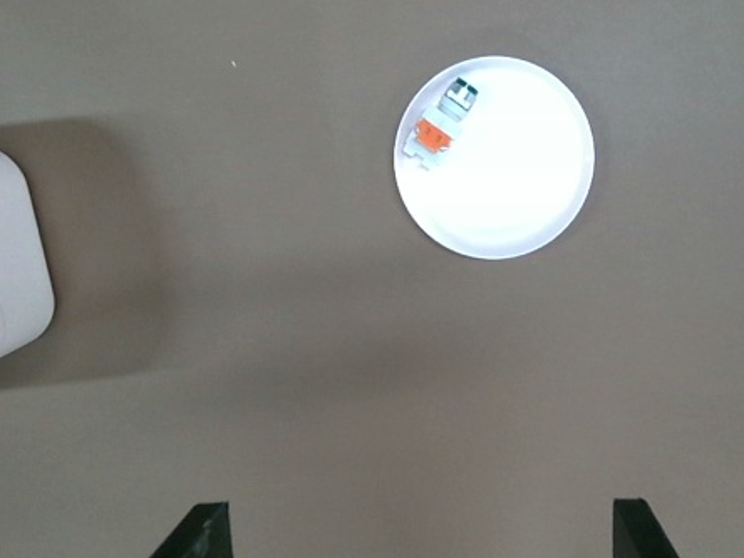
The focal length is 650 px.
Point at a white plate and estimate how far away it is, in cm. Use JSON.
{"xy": [520, 191], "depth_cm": 61.2}
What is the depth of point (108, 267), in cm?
63.9
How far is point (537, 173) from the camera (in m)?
0.608
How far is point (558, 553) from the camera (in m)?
0.683
